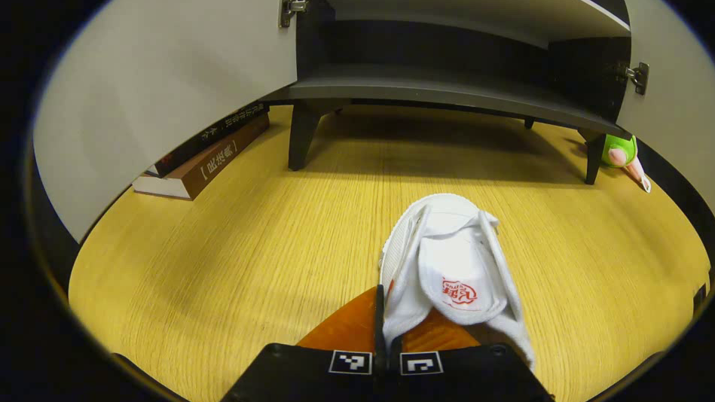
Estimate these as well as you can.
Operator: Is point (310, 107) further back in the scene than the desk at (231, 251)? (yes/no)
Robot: yes
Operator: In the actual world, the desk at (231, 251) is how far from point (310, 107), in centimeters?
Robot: roughly 19.5 centimeters
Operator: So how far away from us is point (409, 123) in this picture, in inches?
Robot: roughly 16.9 inches
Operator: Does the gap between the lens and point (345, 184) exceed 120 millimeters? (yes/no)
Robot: yes
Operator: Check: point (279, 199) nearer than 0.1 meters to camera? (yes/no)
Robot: no
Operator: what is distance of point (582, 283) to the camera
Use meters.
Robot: roughly 0.135 meters
